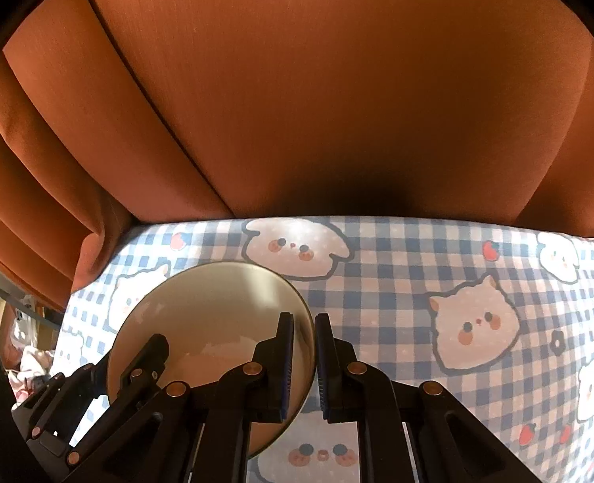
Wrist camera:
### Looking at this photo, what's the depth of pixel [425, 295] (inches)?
7.2 inches.

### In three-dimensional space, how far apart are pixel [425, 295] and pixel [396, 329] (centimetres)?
4.1 centimetres.

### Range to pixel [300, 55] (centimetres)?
11.3 centimetres.

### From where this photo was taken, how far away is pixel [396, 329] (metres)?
0.171 metres.

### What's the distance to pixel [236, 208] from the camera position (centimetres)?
25.1 centimetres.

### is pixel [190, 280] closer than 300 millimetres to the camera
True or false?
True.

